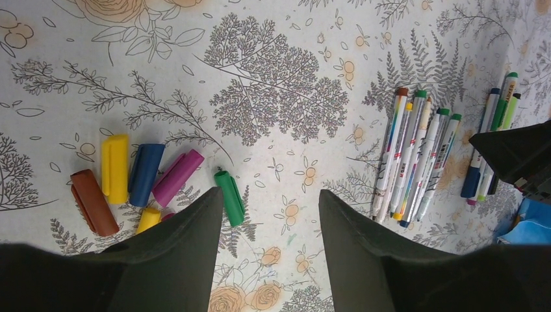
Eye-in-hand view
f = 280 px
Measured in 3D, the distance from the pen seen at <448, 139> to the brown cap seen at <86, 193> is 343 millimeters.
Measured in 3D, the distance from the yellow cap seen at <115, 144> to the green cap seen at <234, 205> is 87 millimeters.
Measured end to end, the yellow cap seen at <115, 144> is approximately 41 millimeters.
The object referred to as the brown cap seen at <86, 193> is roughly 42 millimeters long.
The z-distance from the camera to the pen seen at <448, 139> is 313 millimeters.
